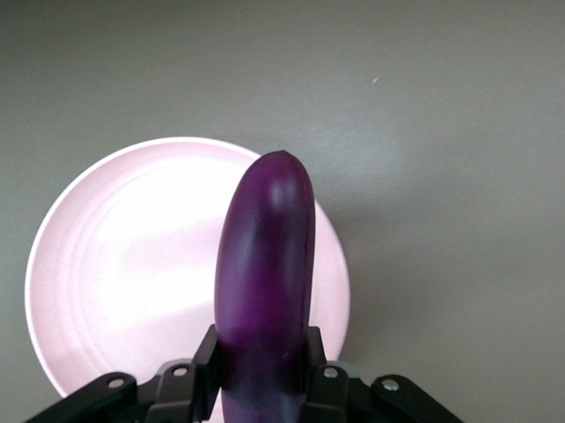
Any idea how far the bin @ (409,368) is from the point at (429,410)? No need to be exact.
No bin visible.
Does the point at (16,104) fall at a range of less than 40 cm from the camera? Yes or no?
Yes.
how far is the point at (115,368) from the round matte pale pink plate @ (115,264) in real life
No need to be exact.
7 cm.
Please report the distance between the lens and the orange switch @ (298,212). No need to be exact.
Not in the image.
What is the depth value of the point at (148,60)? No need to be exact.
23 cm.
